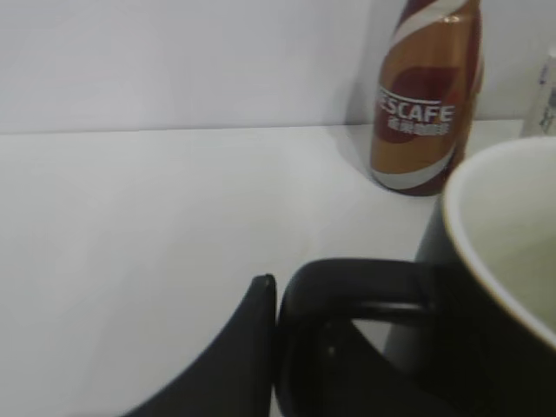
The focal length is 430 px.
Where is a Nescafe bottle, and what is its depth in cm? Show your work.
Pixel: (426, 95)
Opposite edges: (378, 89), (475, 101)
Apparent span = √((475 - 378)² + (101 - 89)²) = 98 px
Actual span ≈ 5.2 cm
Depth = focal length × actual span / apparent span = 430 × 5.2 / 98 = 22.8 cm
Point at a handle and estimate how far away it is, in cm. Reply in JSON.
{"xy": [357, 294], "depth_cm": 8.0}
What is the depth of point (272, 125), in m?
0.345
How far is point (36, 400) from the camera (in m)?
0.164
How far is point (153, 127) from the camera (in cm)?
34.5
